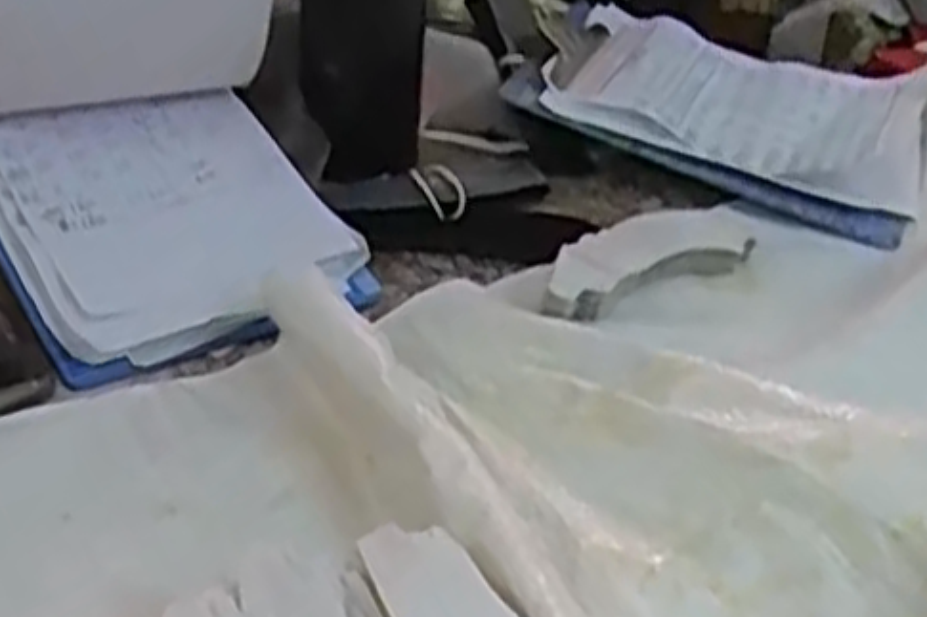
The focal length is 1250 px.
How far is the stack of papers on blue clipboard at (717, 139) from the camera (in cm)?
70.9
